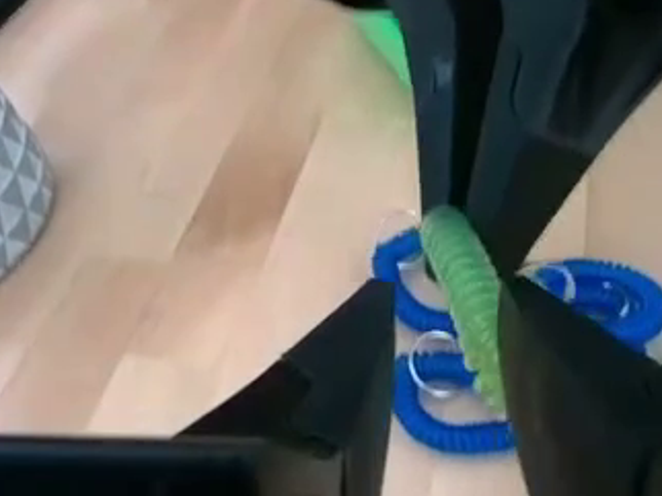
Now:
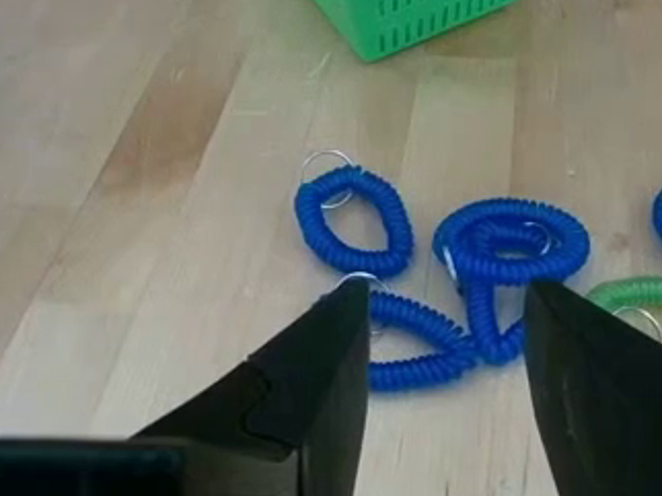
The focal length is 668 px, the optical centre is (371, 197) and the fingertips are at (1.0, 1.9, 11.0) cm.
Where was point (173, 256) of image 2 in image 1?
[256, 312]
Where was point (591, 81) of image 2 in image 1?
out of view
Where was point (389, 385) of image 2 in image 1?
[467, 448]
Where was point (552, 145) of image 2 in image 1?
[627, 205]
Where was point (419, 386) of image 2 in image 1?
[497, 451]
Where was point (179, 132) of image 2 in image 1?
[261, 191]
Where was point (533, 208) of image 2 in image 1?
[610, 270]
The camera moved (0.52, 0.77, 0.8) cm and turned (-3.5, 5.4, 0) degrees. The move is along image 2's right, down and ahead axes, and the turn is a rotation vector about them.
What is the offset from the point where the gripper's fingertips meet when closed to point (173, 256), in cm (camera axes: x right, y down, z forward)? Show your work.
Same point in image 1: (256, 312)
Lens distortion: small
Without the rotation = (256, 312) rotated by (3.5, -5.4, 0) degrees = (191, 272)
Parallax in x = 191 − 173 = 18 px
Pixels from centre = 191 − 371 = -180 px
Depth = (focal length × move right − pixels from centre × move ahead) / parallax = (668 × 0.52 − (-180) × 0.8) / 18 = (347.36 − (-144)) / 18 = 491.36 / 18 = 27.3 cm
Right of the camera = (x − centre x) × depth / focal length = (173 − 371) × 27.3 / 668 = -8.1 cm
Down from the camera = (y − centre y) × depth / focal length = (256 − 197) × 27.3 / 668 = 2.4 cm
Offset = (right, down, depth) − fingertips = (-8.1, 2.4, 27.3) − (1.0, 1.9, 11.0) = (-9.1, 0.5, 16.3) cm
Between the fingers? no
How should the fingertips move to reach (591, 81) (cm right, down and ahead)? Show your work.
Same point in image 1: out of view, so can't triangulate
Depth by eye ≈ 31.2 cm
Right of the camera = (x − centre x) × depth / focal length = (591 − 371) × 31.2 / 668 = 10.3 cm
Down from the camera = (y − centre y) × depth / focal length = (81 − 197) × 31.2 / 668 = -5.4 cm
Offset = (right, down, depth) − fingertips = (10.3, -5.4, 31.2) − (1.0, 1.9, 11.0) = (9.3, -7.3, 20.2) cm
Between the fingers? no
